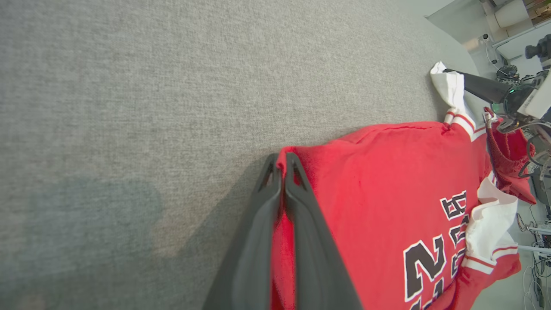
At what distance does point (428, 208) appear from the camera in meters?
0.195

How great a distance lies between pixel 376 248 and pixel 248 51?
0.161 metres

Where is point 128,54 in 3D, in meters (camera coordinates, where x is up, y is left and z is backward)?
(0.043, 0.066, -0.092)

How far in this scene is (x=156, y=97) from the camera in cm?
9.4

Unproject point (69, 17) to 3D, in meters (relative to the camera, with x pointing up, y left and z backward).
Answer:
(0.056, 0.087, -0.083)

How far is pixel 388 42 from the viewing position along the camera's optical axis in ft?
0.740

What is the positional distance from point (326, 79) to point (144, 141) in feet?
0.408

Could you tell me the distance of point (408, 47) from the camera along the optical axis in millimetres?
253

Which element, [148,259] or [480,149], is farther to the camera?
[480,149]

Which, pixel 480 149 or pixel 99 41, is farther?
pixel 480 149

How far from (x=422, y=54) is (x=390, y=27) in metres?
0.071

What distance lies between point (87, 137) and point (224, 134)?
5.5 cm

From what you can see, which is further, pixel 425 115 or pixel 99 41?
pixel 425 115

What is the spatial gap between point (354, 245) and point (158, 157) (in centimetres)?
13.1

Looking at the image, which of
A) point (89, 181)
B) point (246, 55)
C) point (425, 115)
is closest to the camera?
point (89, 181)

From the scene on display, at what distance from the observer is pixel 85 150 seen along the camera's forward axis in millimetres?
78

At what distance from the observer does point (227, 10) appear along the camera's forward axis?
12.3 cm

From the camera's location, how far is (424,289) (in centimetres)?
17.6

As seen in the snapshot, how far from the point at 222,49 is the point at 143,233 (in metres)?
0.098

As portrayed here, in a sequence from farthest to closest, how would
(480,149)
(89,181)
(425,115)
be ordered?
(480,149) > (425,115) > (89,181)

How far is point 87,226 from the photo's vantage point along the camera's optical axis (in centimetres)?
7.5

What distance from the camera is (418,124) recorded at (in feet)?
0.671

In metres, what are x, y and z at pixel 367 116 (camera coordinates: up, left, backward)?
(0.026, -0.075, -0.171)
